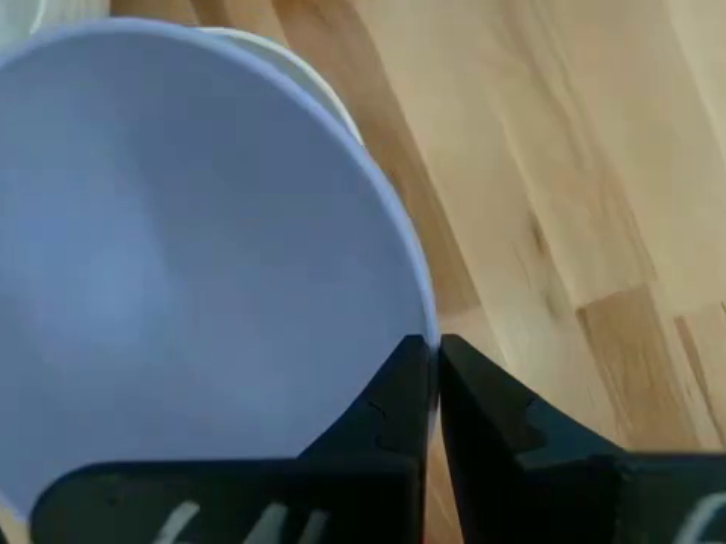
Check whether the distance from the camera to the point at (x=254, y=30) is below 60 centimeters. yep
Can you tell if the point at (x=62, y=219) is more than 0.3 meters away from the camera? nope
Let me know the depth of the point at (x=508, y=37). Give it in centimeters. 24.7 centimeters
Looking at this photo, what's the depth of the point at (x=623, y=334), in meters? 0.252 meters
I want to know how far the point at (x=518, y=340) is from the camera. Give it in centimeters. 26.7 centimeters
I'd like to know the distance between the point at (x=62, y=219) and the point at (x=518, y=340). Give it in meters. 0.216 meters
